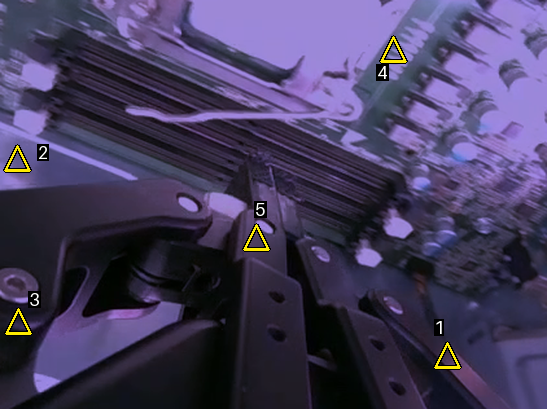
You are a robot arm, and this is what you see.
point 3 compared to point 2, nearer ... point 3
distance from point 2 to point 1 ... 6.5 inches
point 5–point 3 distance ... 2.2 inches
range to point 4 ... 7.1 inches
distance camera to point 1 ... 4.3 inches
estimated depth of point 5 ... 4.4 inches
